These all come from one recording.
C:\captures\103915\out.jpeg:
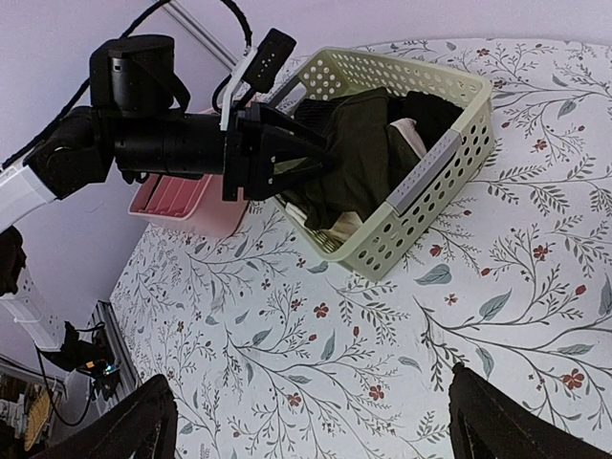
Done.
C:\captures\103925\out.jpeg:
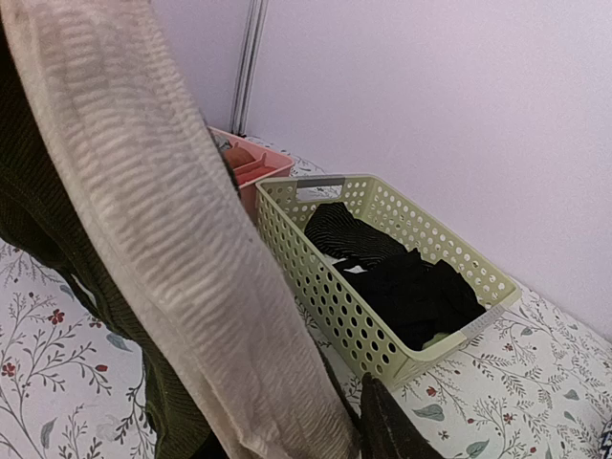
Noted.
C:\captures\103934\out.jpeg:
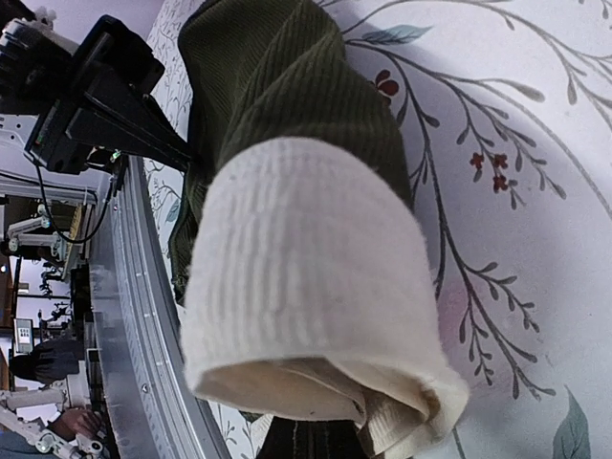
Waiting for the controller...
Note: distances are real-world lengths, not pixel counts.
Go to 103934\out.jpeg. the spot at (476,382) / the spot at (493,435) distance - 1.6 cm
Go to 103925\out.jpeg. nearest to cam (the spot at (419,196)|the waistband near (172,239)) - The waistband near (172,239)
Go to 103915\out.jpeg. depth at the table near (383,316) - 28.4 cm
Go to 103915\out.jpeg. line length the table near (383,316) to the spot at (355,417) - 9.6 cm
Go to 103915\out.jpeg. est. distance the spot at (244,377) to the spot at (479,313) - 26.0 cm
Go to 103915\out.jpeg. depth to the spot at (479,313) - 23.3 cm
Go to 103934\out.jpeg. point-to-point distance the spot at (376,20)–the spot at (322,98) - 5.1 cm
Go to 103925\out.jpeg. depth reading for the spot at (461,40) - 44.5 cm
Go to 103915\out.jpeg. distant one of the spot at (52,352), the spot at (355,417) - The spot at (52,352)
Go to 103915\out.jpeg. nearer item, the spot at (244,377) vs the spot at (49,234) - The spot at (244,377)
